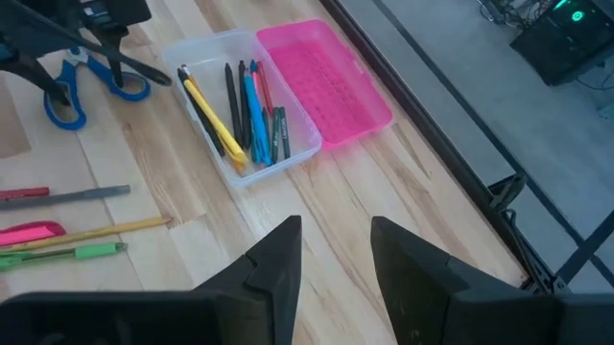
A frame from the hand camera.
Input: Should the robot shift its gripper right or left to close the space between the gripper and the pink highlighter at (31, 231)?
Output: Left
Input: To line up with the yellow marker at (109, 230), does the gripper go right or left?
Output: Left
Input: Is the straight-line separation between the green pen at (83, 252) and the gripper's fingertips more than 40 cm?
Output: No
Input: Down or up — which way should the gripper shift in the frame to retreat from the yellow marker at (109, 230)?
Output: Up
